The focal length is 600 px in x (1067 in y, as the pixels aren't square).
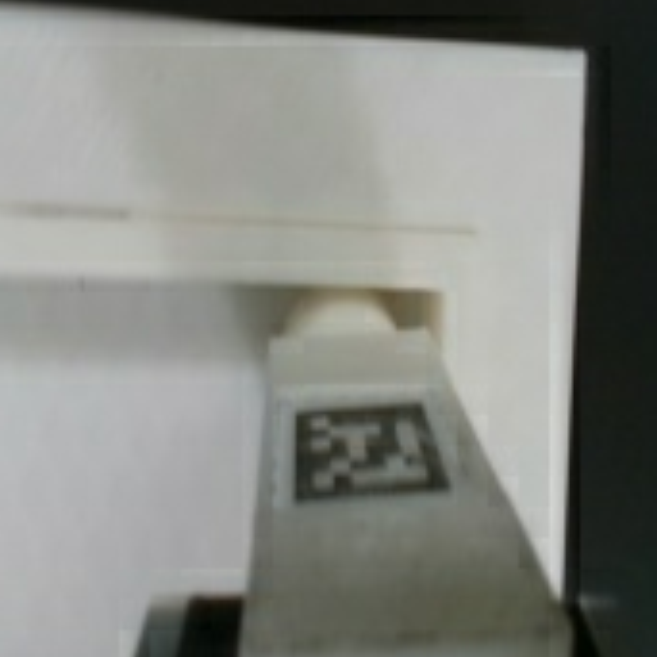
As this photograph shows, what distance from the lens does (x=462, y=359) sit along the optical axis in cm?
12.1

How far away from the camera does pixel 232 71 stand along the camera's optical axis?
11.3 centimetres

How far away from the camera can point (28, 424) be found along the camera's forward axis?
0.482ft

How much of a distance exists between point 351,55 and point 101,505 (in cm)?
8.7

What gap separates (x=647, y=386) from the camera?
0.501ft

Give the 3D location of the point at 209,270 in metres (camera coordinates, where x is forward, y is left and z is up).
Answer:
(0.117, 0.023, 0.006)

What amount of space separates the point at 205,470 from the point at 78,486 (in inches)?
1.20

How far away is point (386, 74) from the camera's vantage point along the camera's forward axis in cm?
11.4

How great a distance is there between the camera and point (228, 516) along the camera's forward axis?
0.495 ft

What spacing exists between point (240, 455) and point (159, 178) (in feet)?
0.160

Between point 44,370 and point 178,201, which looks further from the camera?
point 44,370

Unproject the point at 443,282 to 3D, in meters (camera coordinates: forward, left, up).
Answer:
(0.119, -0.023, 0.005)

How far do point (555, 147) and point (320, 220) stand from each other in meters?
0.046

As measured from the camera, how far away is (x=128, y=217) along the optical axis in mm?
116

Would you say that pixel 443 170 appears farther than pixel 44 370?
No

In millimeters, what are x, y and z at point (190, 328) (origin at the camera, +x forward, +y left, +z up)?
(146, 33, 0)

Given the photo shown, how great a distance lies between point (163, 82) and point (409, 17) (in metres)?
0.059

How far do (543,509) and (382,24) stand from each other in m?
0.071

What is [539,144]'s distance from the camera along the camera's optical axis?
0.384ft

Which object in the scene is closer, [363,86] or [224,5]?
[363,86]

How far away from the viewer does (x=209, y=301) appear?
0.475 feet
